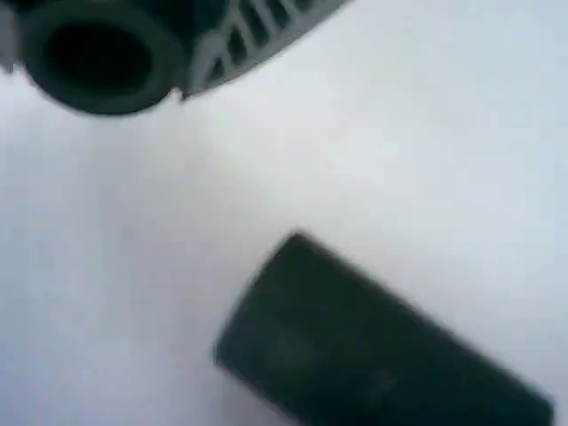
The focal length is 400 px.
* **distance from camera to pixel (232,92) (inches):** 4.9
